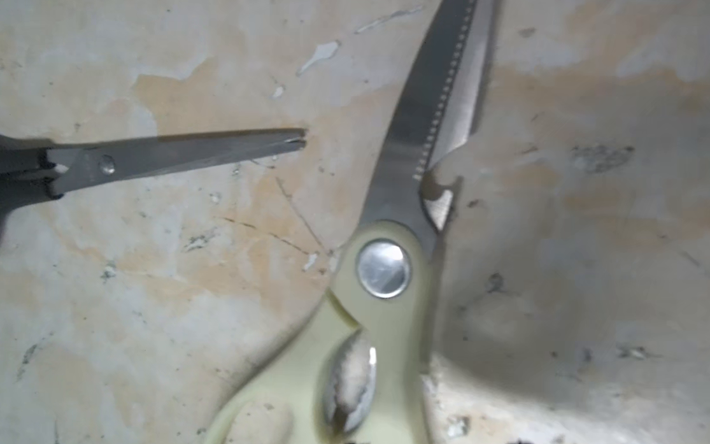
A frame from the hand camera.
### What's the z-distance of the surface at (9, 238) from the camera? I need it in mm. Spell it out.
One hundred seventy-three millimetres

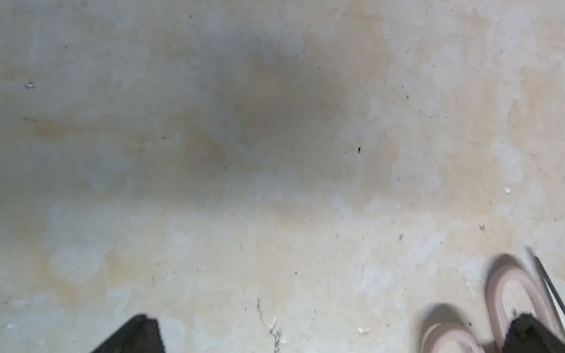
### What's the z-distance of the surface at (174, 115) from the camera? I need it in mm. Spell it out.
One hundred sixty-five millimetres

